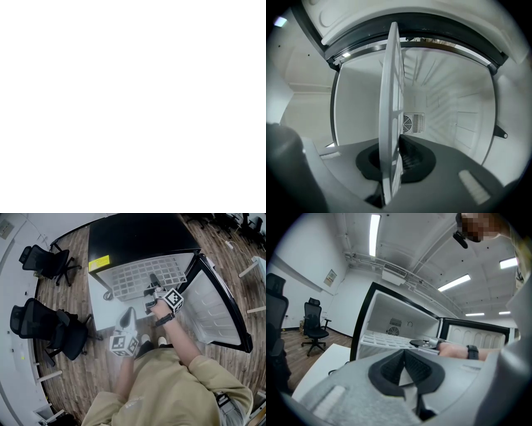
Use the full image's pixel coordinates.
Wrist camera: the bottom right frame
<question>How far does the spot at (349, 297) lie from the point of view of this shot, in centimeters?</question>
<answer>Around 216.6cm</answer>
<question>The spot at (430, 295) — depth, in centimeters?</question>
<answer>Around 301.7cm</answer>
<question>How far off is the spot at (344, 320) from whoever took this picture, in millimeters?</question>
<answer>Around 2112mm</answer>
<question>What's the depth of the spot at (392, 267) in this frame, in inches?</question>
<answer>Around 74.5in</answer>
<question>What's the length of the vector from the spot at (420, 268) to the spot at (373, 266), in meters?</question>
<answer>Around 1.990m</answer>
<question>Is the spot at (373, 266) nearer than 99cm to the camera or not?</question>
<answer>No</answer>
